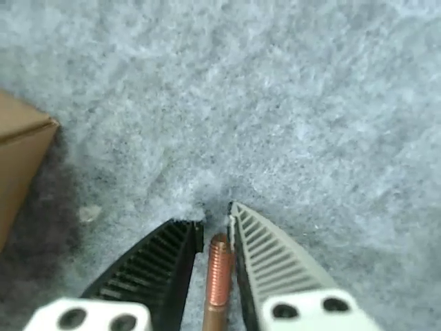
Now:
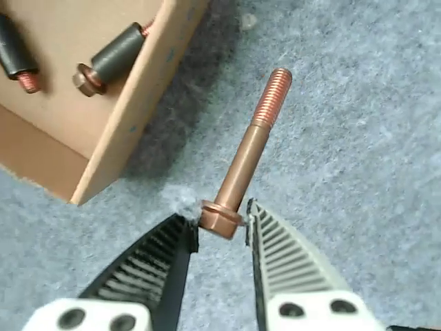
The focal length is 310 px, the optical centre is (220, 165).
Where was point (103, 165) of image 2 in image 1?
out of view
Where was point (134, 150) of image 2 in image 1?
out of view
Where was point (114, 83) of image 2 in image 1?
out of view
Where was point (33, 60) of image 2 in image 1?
out of view
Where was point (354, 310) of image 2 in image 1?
on the gripper
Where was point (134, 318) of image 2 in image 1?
on the gripper
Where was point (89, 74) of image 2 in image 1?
out of view
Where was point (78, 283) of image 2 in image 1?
out of view
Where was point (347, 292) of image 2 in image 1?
on the gripper
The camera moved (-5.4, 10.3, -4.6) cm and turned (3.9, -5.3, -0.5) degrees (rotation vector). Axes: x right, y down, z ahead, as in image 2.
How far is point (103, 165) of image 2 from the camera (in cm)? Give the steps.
Same point in image 1: out of view, so can't triangulate
Estimated depth ≈ 16.2 cm
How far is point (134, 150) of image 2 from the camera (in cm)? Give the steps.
Same point in image 1: out of view, so can't triangulate
Estimated depth ≈ 20.3 cm
